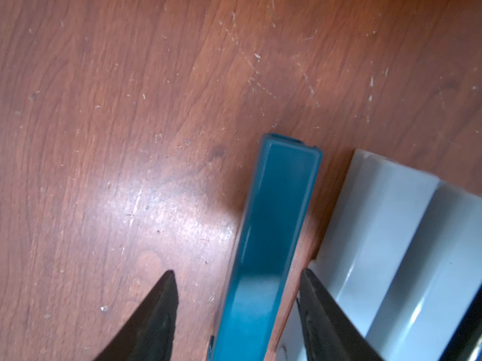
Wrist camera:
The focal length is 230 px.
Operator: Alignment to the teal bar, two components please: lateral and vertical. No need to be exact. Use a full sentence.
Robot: The alignment correction needed for the teal bar in the end effector's frame is 1 centimetre right and 1 centimetre up.
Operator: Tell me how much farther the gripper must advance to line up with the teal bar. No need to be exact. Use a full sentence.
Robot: In the pointing direction, the distance still to close between the jaws and the teal bar is 2 centimetres.
